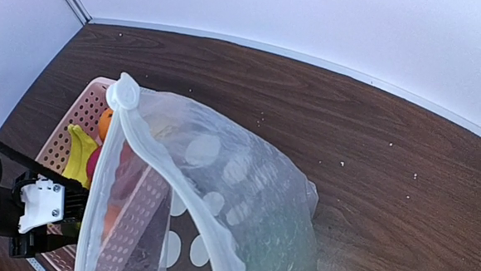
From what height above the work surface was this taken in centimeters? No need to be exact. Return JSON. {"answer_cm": 36}
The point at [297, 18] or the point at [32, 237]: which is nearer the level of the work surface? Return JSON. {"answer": "point at [297, 18]"}
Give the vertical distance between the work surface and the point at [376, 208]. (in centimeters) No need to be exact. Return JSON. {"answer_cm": 0}
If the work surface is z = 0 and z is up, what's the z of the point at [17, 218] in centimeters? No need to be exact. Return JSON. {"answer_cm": 16}
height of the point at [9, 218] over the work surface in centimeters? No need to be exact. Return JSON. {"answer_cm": 17}
